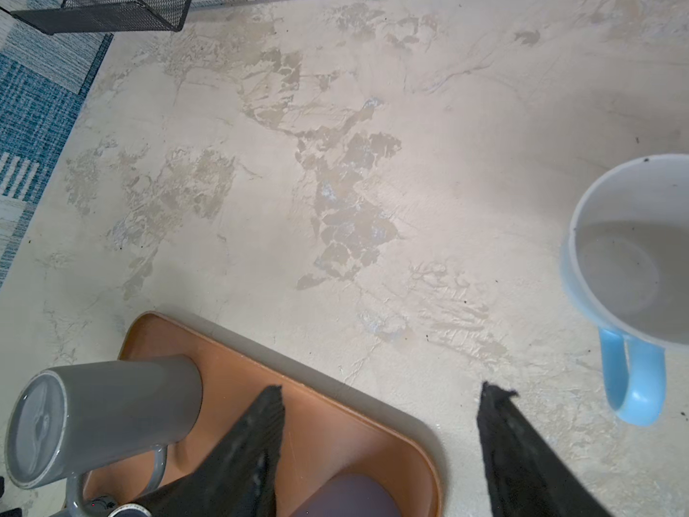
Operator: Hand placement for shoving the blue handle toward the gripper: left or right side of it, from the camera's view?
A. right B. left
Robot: A. right
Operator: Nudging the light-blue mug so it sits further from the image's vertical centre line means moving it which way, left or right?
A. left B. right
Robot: B. right
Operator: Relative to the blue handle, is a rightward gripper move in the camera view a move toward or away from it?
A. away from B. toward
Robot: B. toward
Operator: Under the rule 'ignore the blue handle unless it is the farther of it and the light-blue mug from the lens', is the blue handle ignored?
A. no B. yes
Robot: B. yes
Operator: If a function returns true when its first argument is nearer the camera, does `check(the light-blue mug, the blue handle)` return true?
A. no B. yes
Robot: A. no
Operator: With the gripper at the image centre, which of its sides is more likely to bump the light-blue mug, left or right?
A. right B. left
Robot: A. right
